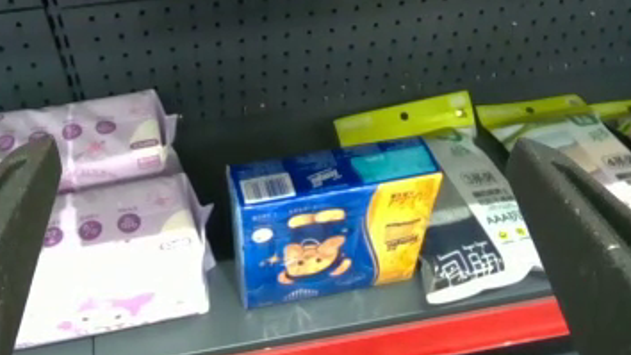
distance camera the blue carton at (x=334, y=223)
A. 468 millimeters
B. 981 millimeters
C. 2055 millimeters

A

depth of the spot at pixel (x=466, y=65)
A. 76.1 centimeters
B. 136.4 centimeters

A

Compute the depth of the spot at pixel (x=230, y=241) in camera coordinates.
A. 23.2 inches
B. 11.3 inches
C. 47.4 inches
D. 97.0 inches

A

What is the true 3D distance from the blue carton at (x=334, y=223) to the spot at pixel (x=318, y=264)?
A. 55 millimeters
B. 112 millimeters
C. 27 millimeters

A

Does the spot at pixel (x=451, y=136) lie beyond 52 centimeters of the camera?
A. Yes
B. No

A

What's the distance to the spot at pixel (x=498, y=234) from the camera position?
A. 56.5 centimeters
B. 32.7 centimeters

A

